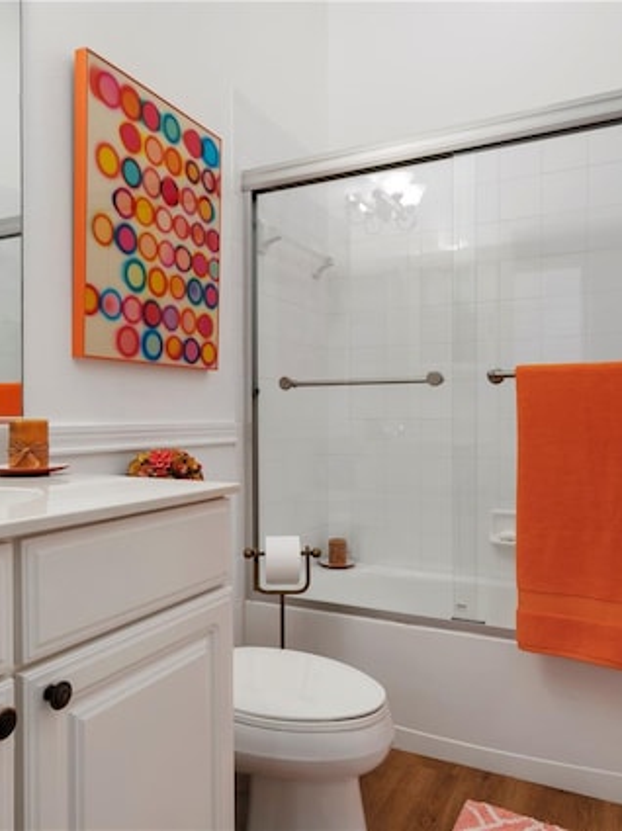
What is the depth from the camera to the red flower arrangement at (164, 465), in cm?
158.9
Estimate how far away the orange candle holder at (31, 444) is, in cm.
123.8
